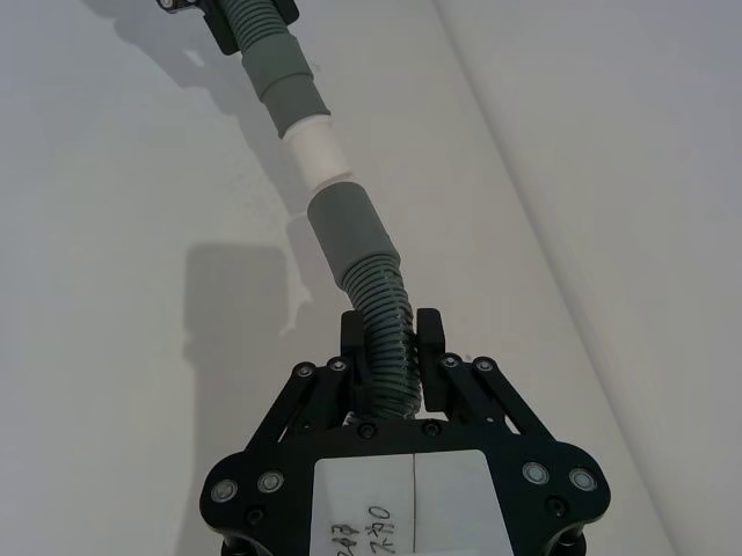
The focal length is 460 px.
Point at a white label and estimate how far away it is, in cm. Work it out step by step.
Pixel: (412, 510)
Edges: (313, 503), (497, 503)
Size in pixels = 497 − 313 = 184 px
Real size ≈ 4.0 cm
Distance from the camera = focal length × real size ÷ size in pixels = 460 × 4.0 ÷ 184 = 10.0 cm
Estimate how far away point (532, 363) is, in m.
0.297
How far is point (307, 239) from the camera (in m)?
0.252
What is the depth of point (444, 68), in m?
0.383
